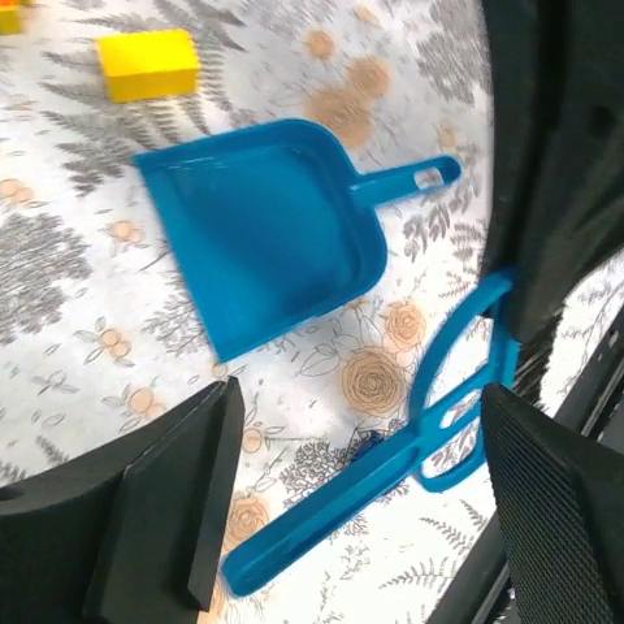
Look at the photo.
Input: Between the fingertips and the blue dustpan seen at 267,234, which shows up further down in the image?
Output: In the image, the fingertips appear further down.
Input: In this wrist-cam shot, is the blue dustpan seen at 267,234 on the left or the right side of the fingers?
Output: Left.
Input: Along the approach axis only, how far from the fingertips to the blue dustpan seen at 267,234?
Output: 0.168 metres or so.
